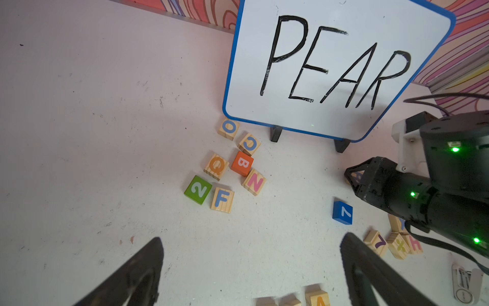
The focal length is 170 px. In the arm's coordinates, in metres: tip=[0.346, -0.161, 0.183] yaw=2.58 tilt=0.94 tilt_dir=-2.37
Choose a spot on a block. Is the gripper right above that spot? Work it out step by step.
Block: pixel (197, 190)
Spot straight below the gripper: (208, 240)
Offset right in the image: about -0.023 m
Offset up in the image: about 0.061 m
Image right, in the arm's axes = (cos(yaw), sin(yaw)) = (cos(2.58), sin(2.58)) = (-0.846, 0.533)
Image up, in the arm's axes = (-sin(yaw), cos(yaw)) = (-0.533, -0.846)
Move = offset right * image right + offset up * image up = -0.023 * (-0.846, 0.533) + 0.061 * (-0.533, -0.846) = (-0.013, -0.064) m
New position = tip + move = (0.346, -0.161) + (-0.013, -0.064) = (0.333, -0.225) m
Length of the move = sqrt((-0.013)^2 + (-0.064)^2) = 0.065 m
Lined up (within 0.02 m)? 0.065 >= 0.02, so no
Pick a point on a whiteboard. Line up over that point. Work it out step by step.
Whiteboard: pixel (299, 42)
Spot straight below the gripper: (208, 240)
Offset right in the image: about 0.088 m
Offset up in the image: about 0.232 m
Image right, in the arm's axes = (cos(yaw), sin(yaw)) = (cos(2.58), sin(2.58)) = (-0.846, 0.533)
Image up, in the arm's axes = (-sin(yaw), cos(yaw)) = (-0.533, -0.846)
Move = offset right * image right + offset up * image up = 0.088 * (-0.846, 0.533) + 0.232 * (-0.533, -0.846) = (-0.198, -0.149) m
New position = tip + move = (0.346, -0.161) + (-0.198, -0.149) = (0.148, -0.310) m
Length of the move = sqrt((-0.198)^2 + (-0.149)^2) = 0.248 m
Already lined up (within 0.02 m)? 0.248 >= 0.02, so no
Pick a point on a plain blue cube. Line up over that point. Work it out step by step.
Plain blue cube: pixel (342, 209)
Spot straight below the gripper: (208, 240)
Offset right in the image: about 0.227 m
Offset up in the image: about 0.043 m
Image right, in the arm's axes = (cos(yaw), sin(yaw)) = (cos(2.58), sin(2.58)) = (-0.846, 0.533)
Image up, in the arm's axes = (-sin(yaw), cos(yaw)) = (-0.533, -0.846)
Move = offset right * image right + offset up * image up = 0.227 * (-0.846, 0.533) + 0.043 * (-0.533, -0.846) = (-0.215, 0.085) m
New position = tip + move = (0.346, -0.161) + (-0.215, 0.085) = (0.131, -0.076) m
Length of the move = sqrt((-0.215)^2 + 0.085^2) = 0.231 m
Already lined up (within 0.02 m)? 0.231 >= 0.02, so no
